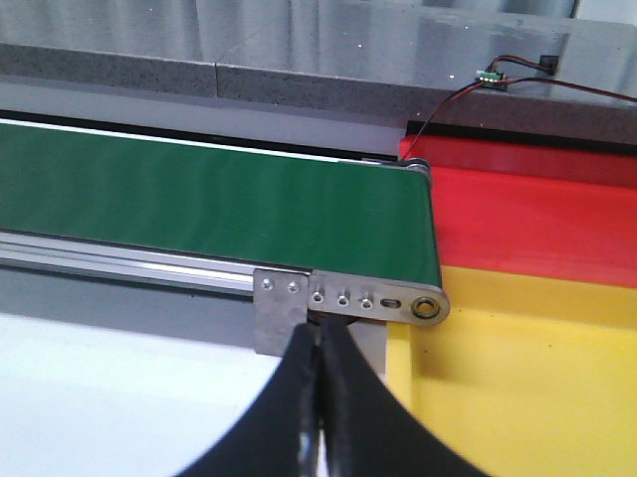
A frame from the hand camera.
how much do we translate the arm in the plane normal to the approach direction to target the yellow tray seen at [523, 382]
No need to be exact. Jog 13 centimeters right and 13 centimeters down.
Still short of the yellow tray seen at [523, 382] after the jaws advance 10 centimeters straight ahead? Yes.
